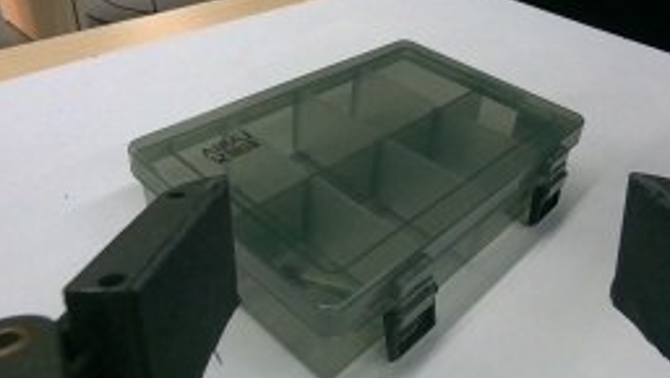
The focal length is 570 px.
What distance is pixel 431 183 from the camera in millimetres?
267

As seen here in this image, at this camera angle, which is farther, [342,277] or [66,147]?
[66,147]

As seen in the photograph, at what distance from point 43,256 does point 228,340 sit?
0.098 meters

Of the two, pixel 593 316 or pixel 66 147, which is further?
pixel 66 147

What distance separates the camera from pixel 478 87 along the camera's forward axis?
334 mm

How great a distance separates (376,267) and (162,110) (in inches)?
8.67

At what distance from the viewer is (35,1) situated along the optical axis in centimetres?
172.3

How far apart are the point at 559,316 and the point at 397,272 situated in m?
0.092

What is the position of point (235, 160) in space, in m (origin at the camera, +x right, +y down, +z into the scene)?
(-0.044, -0.013, 0.258)

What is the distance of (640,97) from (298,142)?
0.282m

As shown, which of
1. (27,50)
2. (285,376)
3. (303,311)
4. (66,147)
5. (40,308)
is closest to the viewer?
(303,311)

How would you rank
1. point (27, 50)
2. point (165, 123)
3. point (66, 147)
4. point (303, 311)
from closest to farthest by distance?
point (303, 311), point (66, 147), point (165, 123), point (27, 50)

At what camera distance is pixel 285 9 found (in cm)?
52.6

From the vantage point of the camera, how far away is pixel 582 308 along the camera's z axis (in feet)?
0.832

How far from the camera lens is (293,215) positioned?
251 mm

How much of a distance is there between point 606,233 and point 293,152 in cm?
18.2

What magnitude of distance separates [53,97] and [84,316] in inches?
13.88

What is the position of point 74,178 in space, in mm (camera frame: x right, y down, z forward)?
(-137, -6, 312)

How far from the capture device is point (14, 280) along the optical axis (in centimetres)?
25.4

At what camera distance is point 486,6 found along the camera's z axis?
572 mm

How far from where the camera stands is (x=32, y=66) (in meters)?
0.450

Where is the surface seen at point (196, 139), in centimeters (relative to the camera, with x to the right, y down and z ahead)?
(-6.5, -2.4, 27.4)
